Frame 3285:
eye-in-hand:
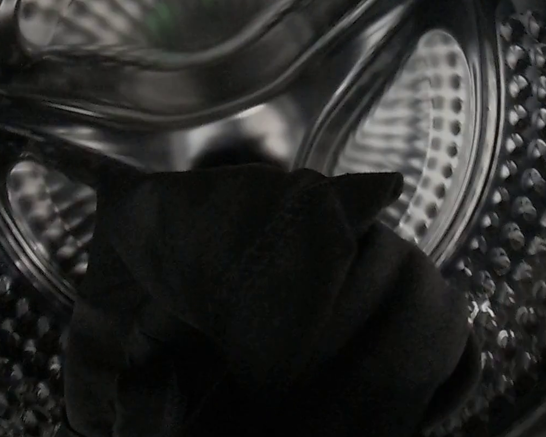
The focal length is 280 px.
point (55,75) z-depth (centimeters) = 16
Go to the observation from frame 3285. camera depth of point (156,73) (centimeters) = 17
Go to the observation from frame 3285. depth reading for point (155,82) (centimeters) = 17
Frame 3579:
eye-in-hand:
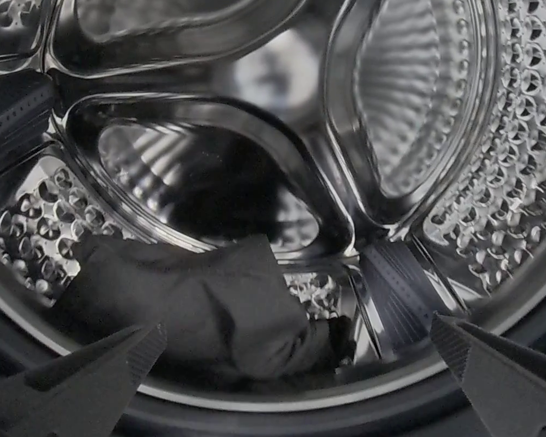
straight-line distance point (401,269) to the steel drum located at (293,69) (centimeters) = 23
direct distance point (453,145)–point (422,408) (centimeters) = 28
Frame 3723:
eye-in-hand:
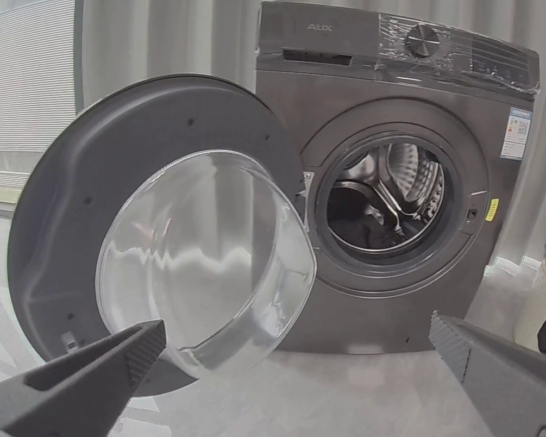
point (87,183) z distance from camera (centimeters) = 22
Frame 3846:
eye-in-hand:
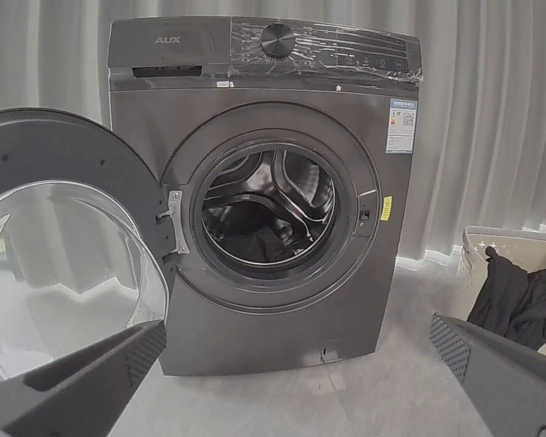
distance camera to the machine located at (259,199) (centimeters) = 83
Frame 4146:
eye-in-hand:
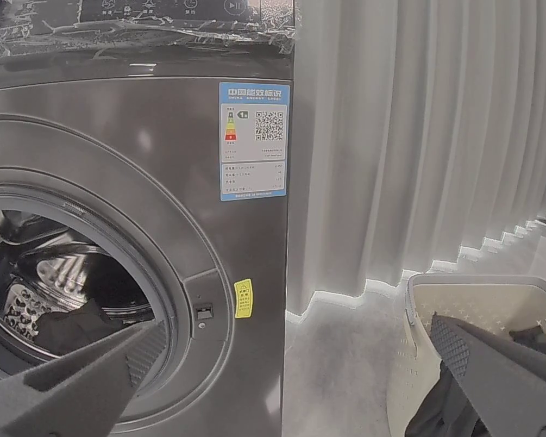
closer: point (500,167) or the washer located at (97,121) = washer located at (97,121)
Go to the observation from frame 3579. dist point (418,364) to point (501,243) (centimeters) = 16
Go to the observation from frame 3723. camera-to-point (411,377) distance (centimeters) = 68
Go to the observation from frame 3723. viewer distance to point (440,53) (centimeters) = 40
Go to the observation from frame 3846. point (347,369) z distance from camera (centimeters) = 75
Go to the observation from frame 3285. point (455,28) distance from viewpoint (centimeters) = 19
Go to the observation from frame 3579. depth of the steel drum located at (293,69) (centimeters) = 23
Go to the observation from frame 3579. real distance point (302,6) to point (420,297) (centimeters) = 28
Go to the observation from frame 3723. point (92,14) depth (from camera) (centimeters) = 70
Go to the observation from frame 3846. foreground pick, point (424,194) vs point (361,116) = point (361,116)
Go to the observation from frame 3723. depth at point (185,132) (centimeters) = 28
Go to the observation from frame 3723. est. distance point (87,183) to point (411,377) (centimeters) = 85
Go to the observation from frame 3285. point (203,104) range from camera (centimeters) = 18
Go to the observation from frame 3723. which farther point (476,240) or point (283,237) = point (476,240)
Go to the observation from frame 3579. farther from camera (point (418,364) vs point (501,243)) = point (501,243)
